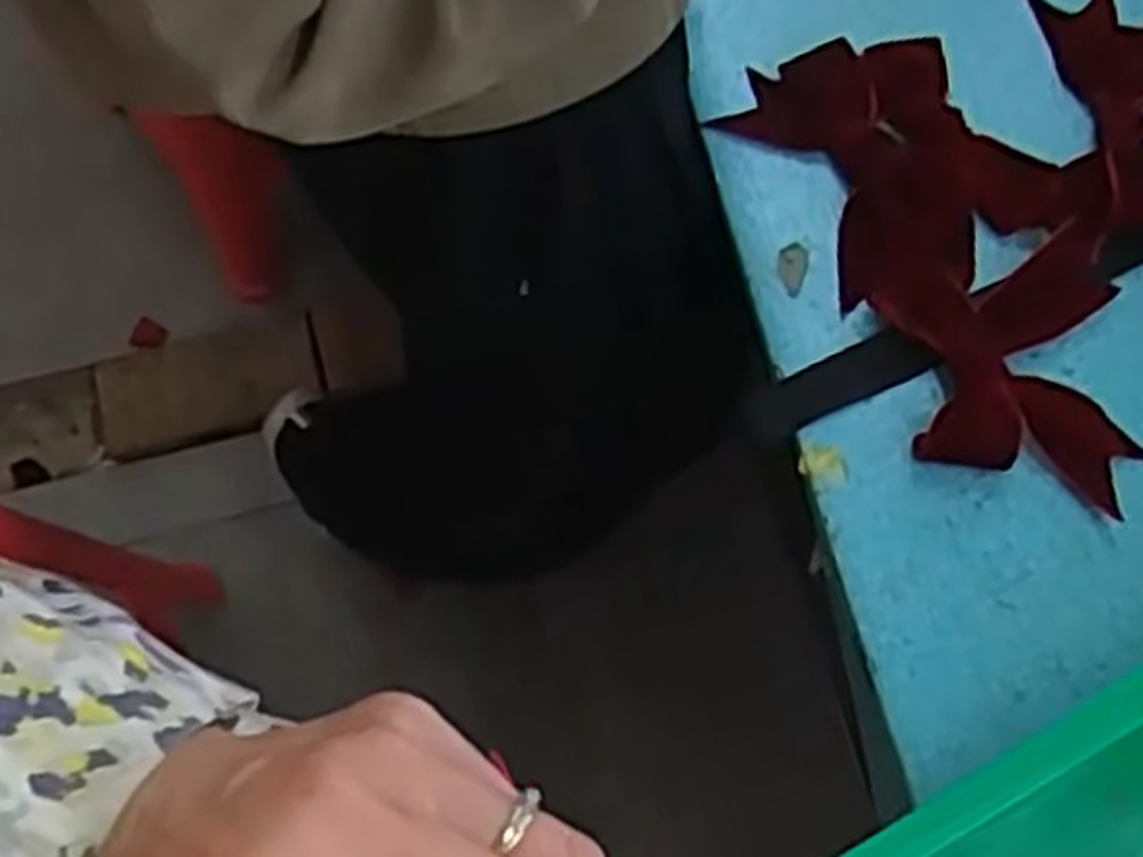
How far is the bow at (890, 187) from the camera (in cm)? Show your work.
Edges: (804, 52), (970, 286)
True size ≈ 13.6 cm
Size in pixels = √((970 − 804)² + (286 − 52)²) = 287 px
Focal length ≈ 1320 px
Depth = focal length × true size ÷ size in pixels = 1320 × 13.6 ÷ 287 = 62.6 cm
